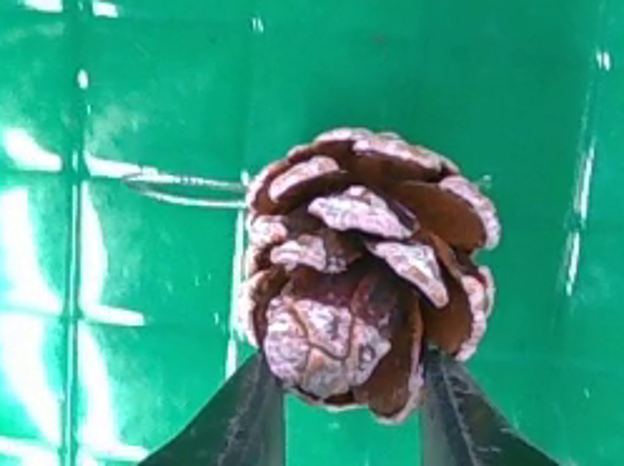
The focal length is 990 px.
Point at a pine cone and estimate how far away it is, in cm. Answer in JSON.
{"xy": [367, 226], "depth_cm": 12.9}
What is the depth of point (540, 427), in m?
0.170
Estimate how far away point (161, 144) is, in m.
0.159
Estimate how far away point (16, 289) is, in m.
0.167
